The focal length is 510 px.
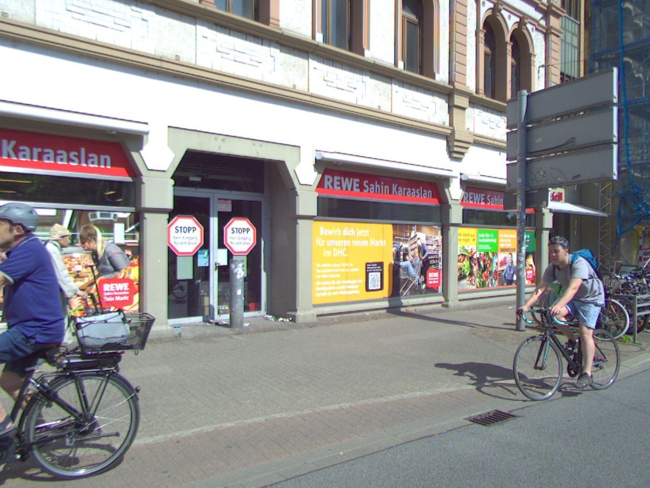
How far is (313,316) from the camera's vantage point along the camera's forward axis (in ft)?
32.0

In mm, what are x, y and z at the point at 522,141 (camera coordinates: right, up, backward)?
(3642, 1812, -9427)

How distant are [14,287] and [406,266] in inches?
381

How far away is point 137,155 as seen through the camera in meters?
7.72

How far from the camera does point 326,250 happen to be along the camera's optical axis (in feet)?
34.1

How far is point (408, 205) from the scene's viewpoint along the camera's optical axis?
45.9 ft

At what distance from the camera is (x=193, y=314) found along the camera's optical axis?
399 inches

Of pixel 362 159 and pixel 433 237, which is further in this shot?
pixel 433 237

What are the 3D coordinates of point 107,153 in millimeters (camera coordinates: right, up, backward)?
(-3275, 1316, -7651)

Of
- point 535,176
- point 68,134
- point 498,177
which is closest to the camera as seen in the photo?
point 68,134

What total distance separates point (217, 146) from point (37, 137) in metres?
2.68

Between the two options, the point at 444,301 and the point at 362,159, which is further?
the point at 444,301

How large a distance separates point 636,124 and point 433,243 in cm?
1310

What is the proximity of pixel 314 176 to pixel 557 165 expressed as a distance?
4.39m

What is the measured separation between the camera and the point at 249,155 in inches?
354

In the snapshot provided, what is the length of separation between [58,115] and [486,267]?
1097 cm

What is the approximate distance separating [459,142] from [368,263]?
390 centimetres

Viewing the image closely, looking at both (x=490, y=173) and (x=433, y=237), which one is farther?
(x=490, y=173)

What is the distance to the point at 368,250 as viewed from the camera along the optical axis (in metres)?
11.1

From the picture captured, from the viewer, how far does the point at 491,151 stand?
44.9 ft

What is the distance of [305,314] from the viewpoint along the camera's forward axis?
31.6ft

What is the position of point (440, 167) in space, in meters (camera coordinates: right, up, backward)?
(2.75, 1.73, -12.14)

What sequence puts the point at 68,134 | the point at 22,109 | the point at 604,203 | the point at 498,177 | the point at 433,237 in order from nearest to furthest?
1. the point at 22,109
2. the point at 68,134
3. the point at 433,237
4. the point at 498,177
5. the point at 604,203
